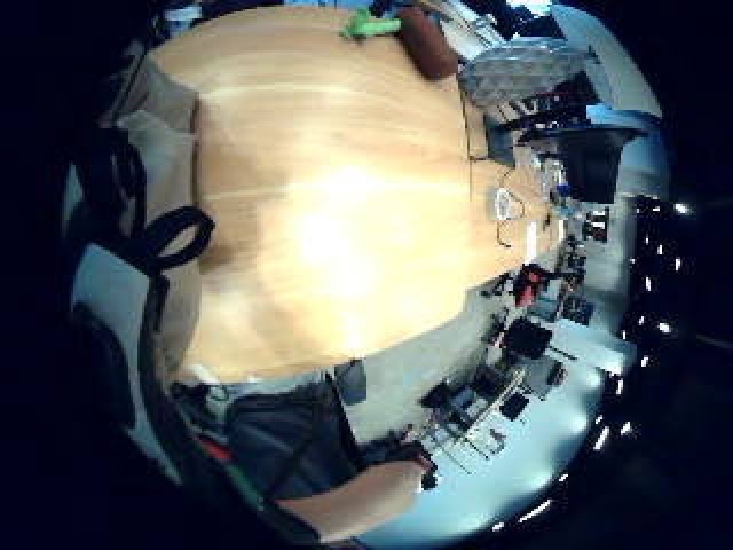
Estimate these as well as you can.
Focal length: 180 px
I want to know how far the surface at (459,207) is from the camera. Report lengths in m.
0.375m

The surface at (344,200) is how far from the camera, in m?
0.269m

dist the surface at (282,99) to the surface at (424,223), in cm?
33.4cm

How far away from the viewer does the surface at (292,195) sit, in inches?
9.3in

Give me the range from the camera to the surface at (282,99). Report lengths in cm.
19.9cm

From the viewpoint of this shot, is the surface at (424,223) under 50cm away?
Yep

